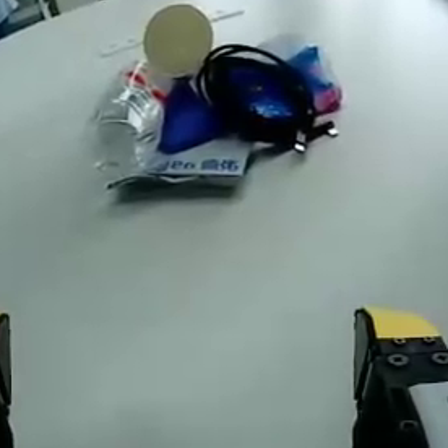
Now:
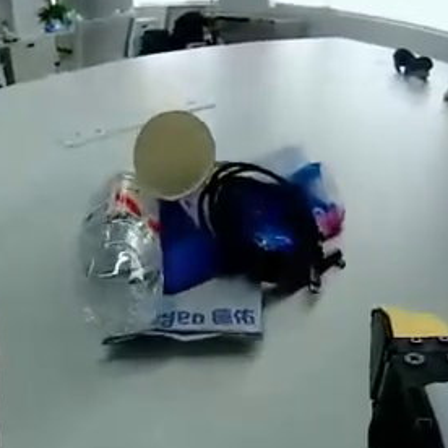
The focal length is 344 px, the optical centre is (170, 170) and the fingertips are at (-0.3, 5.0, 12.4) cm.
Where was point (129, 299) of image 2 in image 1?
[130, 150]
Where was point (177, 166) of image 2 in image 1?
[179, 48]
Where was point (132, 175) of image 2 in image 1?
[145, 61]
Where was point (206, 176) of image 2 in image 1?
[204, 56]
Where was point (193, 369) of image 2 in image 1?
[184, 208]
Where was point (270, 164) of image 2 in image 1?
[270, 48]
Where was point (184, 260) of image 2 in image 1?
[184, 125]
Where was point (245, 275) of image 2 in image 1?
[237, 135]
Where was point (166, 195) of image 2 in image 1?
[171, 74]
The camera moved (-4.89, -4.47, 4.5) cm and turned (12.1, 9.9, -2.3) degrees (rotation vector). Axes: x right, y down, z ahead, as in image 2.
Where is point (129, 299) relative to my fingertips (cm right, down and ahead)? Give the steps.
Match in image 1: (130, 150)
Lens distortion: too large to triangulate
Depth ~ 20.6 cm
Right of the camera ~ -2.7 cm
Down from the camera ~ 8.1 cm
From the fingertips = (right, down, depth) - fingertips = (-2.7, 8.1, 20.6) - (-0.3, 5.0, 12.4) = (-2.4, 3.1, 8.2) cm
Would closing now pinch that exact spot? no
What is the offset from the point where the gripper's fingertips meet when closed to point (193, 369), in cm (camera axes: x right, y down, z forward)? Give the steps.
Match in image 1: (184, 208)
Lens distortion: too large to triangulate
Depth ~ 18.9 cm
Right of the camera ~ 1.4 cm
Down from the camera ~ 12.4 cm
From the fingertips = (right, down, depth) - fingertips = (1.4, 12.4, 18.9) - (-0.3, 5.0, 12.4) = (1.7, 7.4, 6.5) cm
Would closing now pinch that exact spot? no
